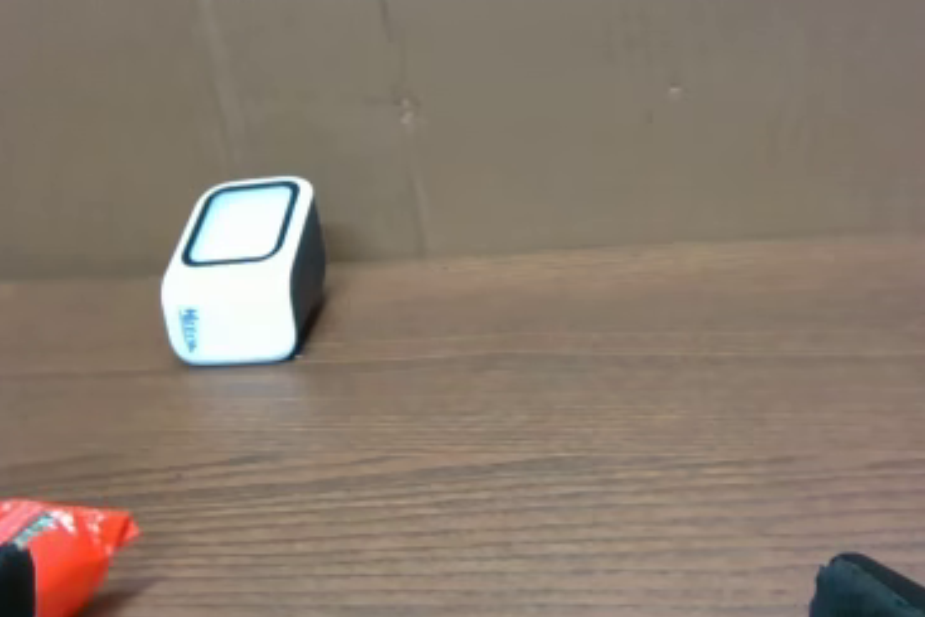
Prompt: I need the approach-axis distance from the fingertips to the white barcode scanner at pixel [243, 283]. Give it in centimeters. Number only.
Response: 39.8

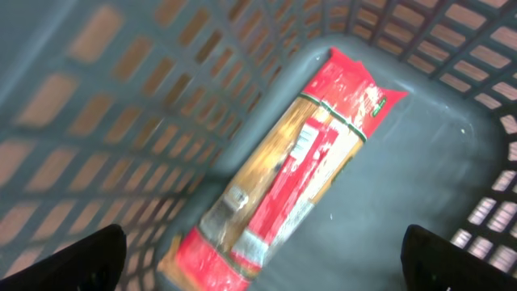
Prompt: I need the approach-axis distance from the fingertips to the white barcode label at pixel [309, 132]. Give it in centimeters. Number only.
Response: 16.5

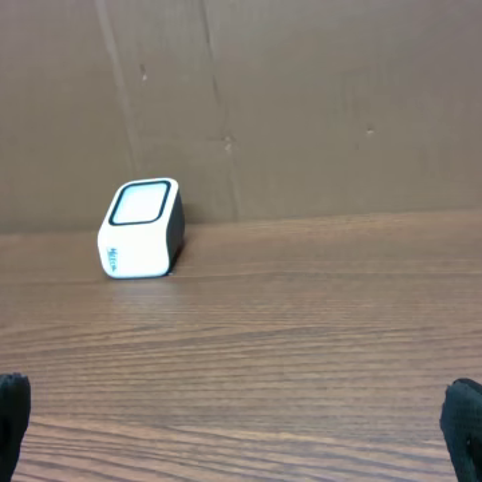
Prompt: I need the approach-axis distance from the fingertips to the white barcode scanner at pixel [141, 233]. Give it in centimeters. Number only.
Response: 40.0

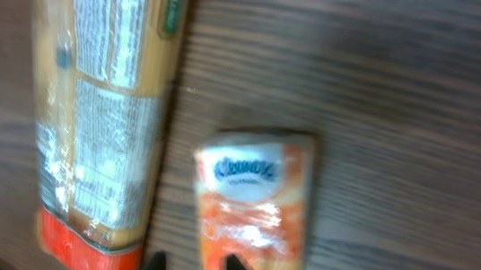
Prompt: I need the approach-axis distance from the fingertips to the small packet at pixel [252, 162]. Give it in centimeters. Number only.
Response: 3.7

